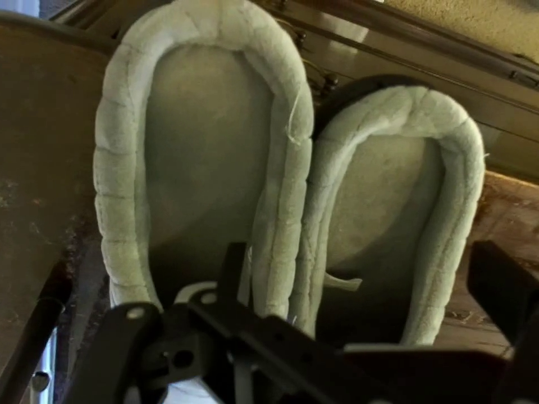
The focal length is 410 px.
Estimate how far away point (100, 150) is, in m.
0.158
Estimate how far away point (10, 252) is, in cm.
23.6
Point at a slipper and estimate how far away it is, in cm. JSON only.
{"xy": [204, 113], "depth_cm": 16.5}
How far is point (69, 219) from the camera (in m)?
0.225
